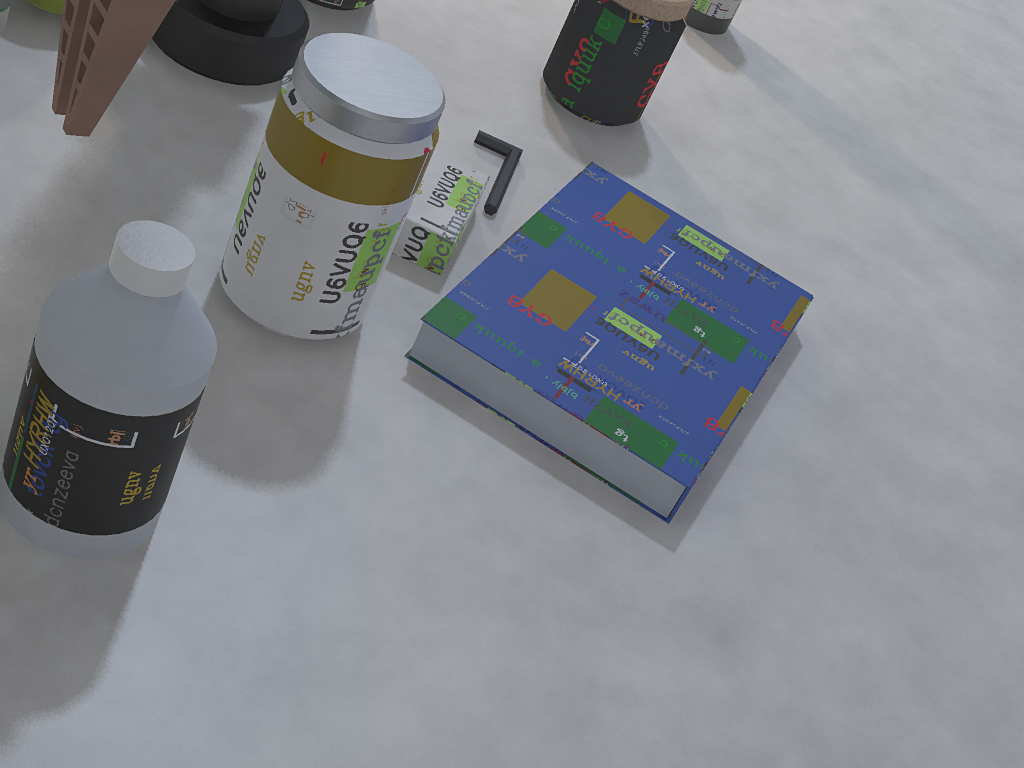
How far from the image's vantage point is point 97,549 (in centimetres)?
67.5

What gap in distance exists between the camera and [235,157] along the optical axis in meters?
0.936

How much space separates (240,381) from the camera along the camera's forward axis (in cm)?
79.5

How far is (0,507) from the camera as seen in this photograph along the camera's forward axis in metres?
0.681

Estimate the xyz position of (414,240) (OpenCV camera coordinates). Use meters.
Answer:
(-0.055, -0.080, 0.914)

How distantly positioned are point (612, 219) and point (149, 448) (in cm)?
41.9

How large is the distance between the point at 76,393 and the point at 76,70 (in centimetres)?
14.5

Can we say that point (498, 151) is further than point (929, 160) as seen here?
No

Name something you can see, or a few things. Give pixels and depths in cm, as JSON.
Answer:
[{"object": "bottle", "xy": [108, 399], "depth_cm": 62.1}, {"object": "jar", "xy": [331, 186], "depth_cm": 77.0}]

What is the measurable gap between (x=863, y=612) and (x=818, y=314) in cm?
26.5

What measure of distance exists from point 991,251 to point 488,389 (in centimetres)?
53.0

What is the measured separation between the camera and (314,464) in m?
0.771

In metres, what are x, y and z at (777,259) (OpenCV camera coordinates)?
(0.176, -0.083, 1.084)

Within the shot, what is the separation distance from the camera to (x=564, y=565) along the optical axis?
78.4 cm

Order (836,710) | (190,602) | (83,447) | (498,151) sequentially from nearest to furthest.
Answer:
(83,447)
(190,602)
(836,710)
(498,151)

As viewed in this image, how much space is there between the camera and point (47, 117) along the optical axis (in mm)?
897

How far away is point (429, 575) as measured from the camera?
29.32 inches
